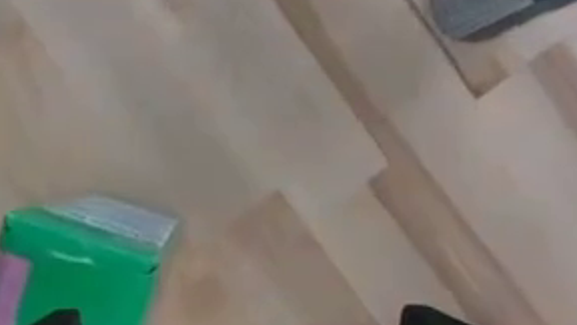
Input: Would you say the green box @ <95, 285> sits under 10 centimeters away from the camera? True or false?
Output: False
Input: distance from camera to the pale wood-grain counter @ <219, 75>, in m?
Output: 0.277
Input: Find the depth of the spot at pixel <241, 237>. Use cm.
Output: 27.6
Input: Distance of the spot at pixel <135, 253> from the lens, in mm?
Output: 151
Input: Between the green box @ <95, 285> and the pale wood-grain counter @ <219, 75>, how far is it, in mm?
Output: 145
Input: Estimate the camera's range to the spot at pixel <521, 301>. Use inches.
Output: 11.4
